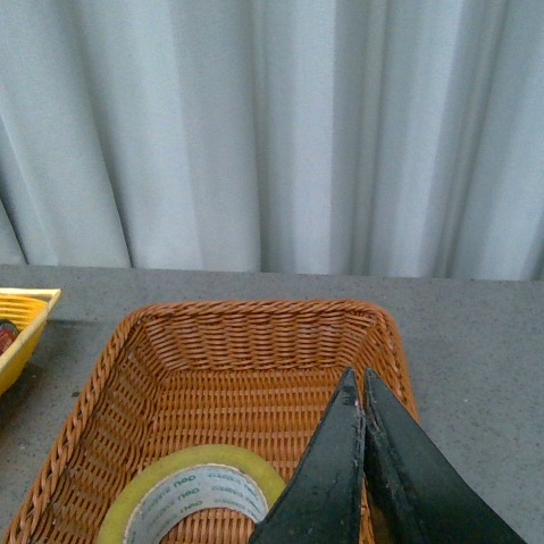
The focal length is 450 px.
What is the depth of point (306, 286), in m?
0.571
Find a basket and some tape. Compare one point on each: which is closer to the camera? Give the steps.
Basket: at (243, 374), depth ≈ 41.6 cm
Tape: at (198, 478), depth ≈ 28.8 cm
Comparison: 28.8 < 41.6
Answer: tape
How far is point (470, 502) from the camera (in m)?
0.063
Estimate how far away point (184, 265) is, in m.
0.597
